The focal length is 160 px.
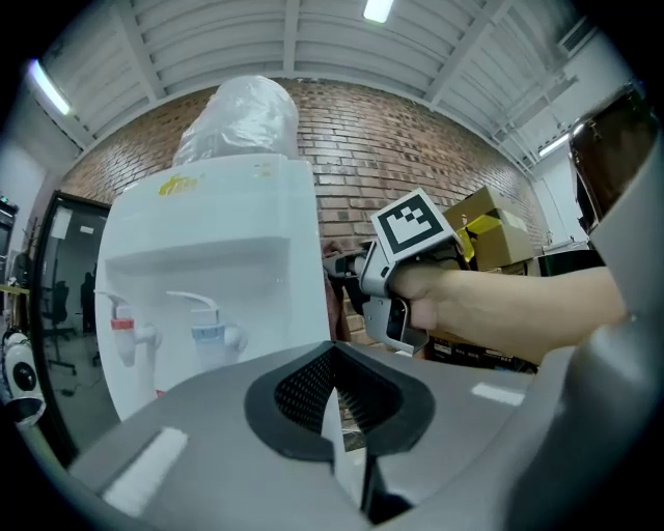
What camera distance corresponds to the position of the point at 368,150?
727mm

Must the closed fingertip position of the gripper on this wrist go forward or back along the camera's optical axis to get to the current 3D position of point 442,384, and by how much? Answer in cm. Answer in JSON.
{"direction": "back", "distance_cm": 6.2}

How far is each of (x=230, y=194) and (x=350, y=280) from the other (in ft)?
0.549

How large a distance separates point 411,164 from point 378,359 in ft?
3.426

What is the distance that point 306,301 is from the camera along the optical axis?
0.407 feet

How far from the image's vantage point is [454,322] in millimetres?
119

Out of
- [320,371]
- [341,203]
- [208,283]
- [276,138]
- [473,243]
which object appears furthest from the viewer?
[341,203]

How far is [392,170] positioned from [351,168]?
23.8 centimetres

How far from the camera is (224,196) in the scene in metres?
0.124

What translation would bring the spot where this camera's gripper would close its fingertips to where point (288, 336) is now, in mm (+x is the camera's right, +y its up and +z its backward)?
(-41, -5, -8)

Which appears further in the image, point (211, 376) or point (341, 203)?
point (341, 203)

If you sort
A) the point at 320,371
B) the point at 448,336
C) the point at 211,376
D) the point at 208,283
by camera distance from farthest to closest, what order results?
the point at 448,336 > the point at 208,283 > the point at 320,371 > the point at 211,376

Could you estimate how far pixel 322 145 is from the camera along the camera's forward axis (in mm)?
680

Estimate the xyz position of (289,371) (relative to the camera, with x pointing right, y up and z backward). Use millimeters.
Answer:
(-19, -51, -65)

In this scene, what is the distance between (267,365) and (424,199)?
0.616 feet

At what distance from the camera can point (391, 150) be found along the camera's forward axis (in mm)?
764

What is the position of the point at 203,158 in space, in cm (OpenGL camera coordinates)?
(-19.4, 16.4, -17.5)

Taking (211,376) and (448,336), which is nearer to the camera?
(211,376)

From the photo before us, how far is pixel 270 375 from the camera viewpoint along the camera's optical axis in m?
0.060

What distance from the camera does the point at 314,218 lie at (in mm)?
140

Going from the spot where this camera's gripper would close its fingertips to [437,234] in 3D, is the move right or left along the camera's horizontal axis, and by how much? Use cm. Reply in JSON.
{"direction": "right", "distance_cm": 8.7}

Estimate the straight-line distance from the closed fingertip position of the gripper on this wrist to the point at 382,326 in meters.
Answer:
0.071

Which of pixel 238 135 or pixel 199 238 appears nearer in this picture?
pixel 199 238

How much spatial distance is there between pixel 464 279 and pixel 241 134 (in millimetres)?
357

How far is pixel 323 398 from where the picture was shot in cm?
8.7

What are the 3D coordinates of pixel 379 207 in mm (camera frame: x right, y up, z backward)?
(217, 248, -656)

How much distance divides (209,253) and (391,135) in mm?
1181
